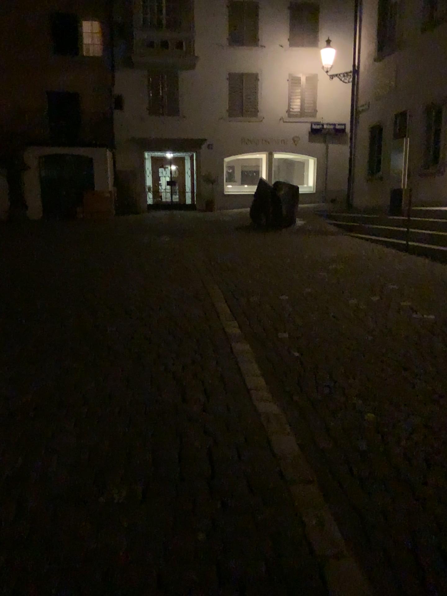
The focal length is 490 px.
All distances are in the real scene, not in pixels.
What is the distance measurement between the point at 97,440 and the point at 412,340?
2620 mm

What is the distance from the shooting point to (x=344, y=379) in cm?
327

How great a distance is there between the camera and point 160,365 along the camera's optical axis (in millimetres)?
3490

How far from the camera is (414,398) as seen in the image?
9.76ft

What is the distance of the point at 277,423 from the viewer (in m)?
2.70

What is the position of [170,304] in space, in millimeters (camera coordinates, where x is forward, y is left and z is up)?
(4980, 530, -137)

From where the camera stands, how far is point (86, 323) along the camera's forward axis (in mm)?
4379

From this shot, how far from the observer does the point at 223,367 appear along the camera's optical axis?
137 inches

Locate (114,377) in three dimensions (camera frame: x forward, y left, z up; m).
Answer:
(3.27, 0.72, -0.57)

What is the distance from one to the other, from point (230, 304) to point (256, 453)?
105 inches

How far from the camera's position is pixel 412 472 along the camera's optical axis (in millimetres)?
2270

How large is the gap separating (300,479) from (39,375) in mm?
1886

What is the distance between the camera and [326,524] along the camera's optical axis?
6.32 feet

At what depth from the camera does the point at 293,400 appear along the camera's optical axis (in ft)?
9.83

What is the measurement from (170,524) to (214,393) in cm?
119

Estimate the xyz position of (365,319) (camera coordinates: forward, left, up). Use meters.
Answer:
(4.48, -1.30, -0.25)
